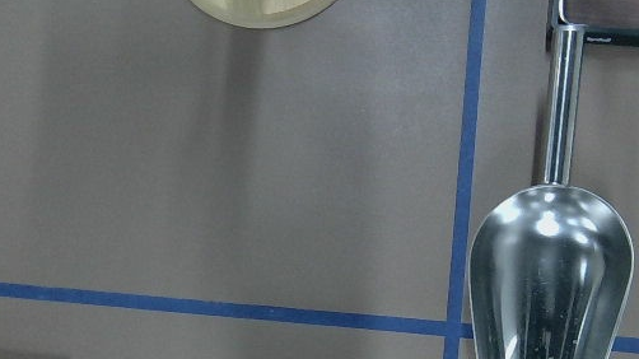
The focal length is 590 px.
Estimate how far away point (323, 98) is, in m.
0.414
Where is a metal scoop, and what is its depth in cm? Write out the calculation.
Position in the image: (551, 251)
Edge pixels: (485, 219), (621, 219)
Apparent size = 621 − 485 = 136 px
Actual size ≈ 8.0 cm
Distance from the camera = focal length × actual size / apparent size = 590 × 8.0 / 136 = 34.7 cm
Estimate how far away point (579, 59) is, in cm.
35.0
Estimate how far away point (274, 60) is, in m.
0.419
